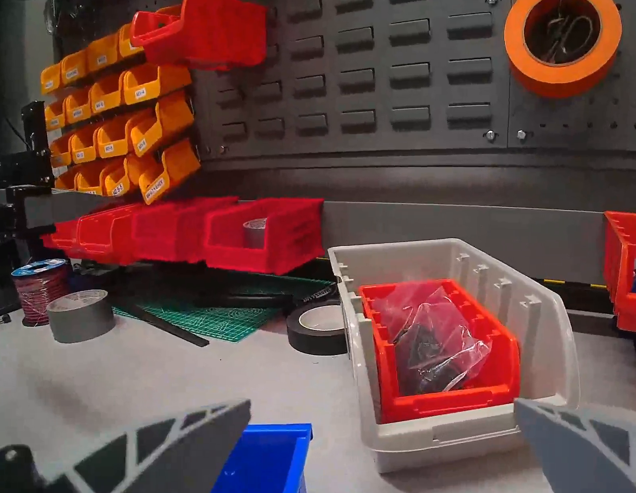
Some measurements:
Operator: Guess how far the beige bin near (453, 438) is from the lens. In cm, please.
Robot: 21.8cm
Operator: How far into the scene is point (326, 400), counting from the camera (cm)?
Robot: 36.1cm
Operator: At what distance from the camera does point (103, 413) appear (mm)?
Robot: 373mm
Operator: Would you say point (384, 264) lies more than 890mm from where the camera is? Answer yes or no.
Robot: No
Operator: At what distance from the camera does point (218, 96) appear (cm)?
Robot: 64.8cm
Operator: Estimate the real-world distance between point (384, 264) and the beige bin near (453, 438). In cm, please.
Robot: 23.1cm
